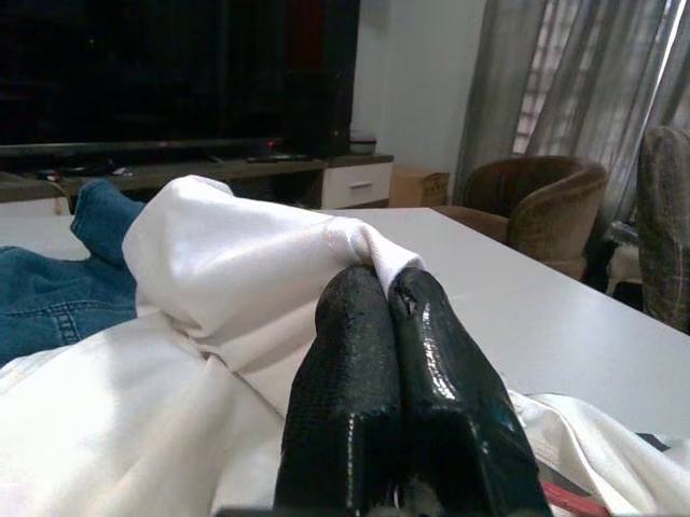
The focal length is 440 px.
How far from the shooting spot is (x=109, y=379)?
0.490 ft

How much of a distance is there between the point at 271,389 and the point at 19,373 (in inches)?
3.82

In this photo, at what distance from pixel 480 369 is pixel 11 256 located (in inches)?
15.66

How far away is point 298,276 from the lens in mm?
108

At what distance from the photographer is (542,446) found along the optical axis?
0.669 ft

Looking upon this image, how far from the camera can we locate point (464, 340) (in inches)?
2.73

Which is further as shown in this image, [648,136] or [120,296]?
[648,136]

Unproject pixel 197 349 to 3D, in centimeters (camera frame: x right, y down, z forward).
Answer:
(-5.2, 3.1, 15.0)

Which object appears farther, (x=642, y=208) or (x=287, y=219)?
(x=642, y=208)

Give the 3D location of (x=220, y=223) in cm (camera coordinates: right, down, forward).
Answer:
(-3.8, -1.1, 12.9)

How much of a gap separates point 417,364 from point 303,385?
0.017m

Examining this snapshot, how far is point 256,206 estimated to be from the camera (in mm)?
126

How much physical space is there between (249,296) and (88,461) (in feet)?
0.232

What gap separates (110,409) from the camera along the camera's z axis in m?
0.141

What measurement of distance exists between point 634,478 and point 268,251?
0.622ft

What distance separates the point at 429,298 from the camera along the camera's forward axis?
75mm

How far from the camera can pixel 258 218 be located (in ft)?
0.403

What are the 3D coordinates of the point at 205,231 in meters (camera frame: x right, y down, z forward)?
(-0.043, -0.009, 0.132)

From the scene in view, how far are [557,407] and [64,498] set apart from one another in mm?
207

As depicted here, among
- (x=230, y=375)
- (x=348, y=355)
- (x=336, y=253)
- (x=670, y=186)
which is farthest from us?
(x=670, y=186)

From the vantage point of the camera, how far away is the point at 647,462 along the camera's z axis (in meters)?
0.190

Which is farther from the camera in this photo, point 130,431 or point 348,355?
point 130,431

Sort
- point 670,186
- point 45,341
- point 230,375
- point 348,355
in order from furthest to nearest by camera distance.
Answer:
point 670,186 > point 45,341 > point 230,375 > point 348,355
